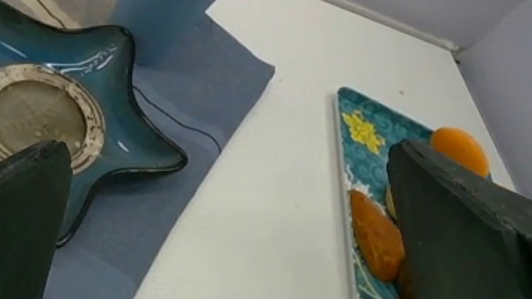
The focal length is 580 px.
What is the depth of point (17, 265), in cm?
11.8
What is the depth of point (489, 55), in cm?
100.1
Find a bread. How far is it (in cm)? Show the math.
Position in the image: (375, 234)
Endpoints: (363, 192), (393, 281)
Span in the image = √((393 - 363)² + (281 - 192)²) = 94 px
Actual span ≈ 9.1 cm
Distance = focal length × actual span / span in the image = 580 × 9.1 / 94 = 56.1 cm
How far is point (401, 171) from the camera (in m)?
0.14
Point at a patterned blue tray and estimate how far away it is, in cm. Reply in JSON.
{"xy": [363, 128], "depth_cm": 70.0}
